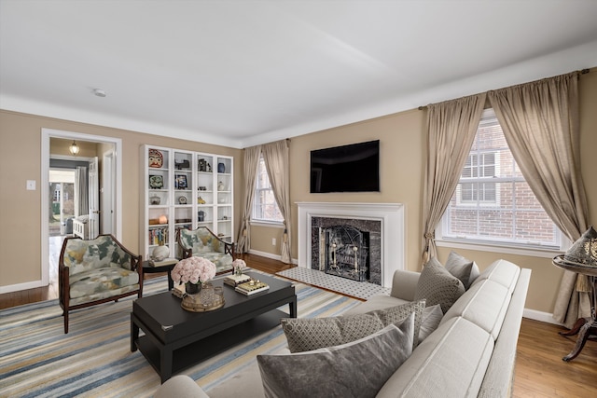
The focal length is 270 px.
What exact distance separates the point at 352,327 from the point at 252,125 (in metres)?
4.46

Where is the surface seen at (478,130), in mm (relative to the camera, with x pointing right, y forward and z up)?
(2068, 3109, 795)

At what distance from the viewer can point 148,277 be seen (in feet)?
13.9

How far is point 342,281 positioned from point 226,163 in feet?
11.3

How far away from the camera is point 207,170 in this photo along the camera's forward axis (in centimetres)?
550

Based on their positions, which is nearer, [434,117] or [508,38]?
[508,38]

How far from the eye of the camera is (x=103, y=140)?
4.30m

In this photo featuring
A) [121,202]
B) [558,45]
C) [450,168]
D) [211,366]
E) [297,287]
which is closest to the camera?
[211,366]

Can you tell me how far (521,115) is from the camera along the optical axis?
8.88 feet

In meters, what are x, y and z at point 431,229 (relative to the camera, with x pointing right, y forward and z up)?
(1.65, 3.35, -0.38)

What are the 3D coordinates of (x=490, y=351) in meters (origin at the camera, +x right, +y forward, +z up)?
(0.66, 0.93, -0.53)

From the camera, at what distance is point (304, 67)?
9.06 ft

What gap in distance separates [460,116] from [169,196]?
4.64 meters

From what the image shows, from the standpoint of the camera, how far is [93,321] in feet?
8.98

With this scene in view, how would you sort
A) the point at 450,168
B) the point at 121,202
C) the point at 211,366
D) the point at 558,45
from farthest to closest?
the point at 121,202, the point at 450,168, the point at 558,45, the point at 211,366

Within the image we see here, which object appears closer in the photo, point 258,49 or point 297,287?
point 258,49

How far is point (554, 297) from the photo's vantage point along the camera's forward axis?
2.64 meters

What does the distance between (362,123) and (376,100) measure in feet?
1.54

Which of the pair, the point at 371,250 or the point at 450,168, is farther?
the point at 371,250

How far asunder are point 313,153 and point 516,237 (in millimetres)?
2990

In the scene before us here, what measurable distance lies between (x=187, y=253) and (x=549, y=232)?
163 inches

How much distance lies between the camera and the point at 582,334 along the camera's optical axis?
2.13m

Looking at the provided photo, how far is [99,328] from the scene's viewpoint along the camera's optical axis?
102 inches
